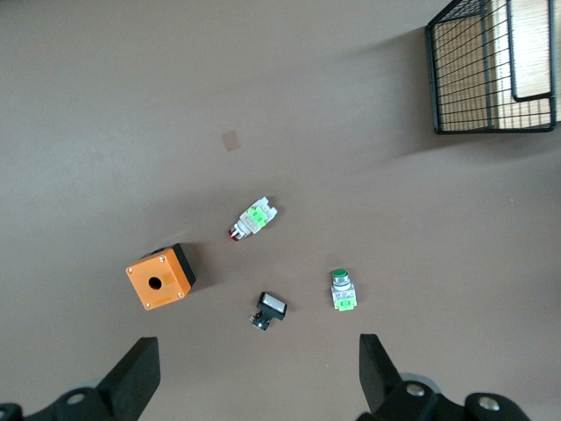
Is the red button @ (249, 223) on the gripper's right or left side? I'd say left.
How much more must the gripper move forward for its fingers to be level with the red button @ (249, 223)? Roughly 0.378 m.
